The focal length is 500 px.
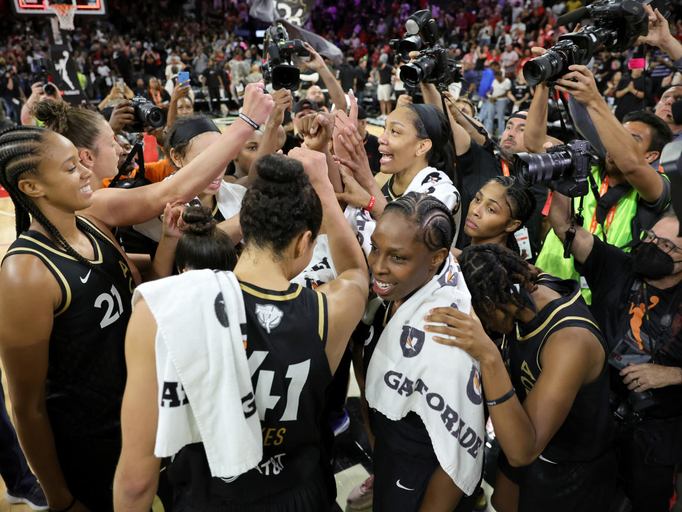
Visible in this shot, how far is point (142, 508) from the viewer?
1.31 metres

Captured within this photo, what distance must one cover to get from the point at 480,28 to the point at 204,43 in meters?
10.7

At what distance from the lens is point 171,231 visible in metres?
2.12

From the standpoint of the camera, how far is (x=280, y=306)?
1.32 meters

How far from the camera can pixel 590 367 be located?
1698 millimetres

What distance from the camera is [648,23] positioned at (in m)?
2.75

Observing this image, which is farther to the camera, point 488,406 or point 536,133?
point 536,133

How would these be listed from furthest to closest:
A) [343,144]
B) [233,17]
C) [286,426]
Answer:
[233,17], [343,144], [286,426]

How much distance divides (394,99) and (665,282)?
41.3 ft

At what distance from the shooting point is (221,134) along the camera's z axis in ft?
7.15

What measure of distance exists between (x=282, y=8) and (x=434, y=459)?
20.3 feet

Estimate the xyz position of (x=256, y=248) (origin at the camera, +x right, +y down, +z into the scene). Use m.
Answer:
(-0.23, -0.02, 1.38)

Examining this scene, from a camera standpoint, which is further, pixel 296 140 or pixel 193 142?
pixel 296 140

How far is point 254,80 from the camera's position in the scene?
563 inches

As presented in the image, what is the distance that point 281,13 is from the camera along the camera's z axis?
6.41 m

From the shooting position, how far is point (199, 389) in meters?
1.18

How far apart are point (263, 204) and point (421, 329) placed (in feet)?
2.14

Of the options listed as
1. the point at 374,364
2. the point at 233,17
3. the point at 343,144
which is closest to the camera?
the point at 374,364

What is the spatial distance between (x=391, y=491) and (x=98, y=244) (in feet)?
4.61

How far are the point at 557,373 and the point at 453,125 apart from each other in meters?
2.45

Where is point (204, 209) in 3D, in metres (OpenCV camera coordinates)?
(-0.54, -0.18, 2.00)

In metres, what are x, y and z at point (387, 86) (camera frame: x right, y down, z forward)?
(1.27, -4.66, 13.83)

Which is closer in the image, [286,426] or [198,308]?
[198,308]
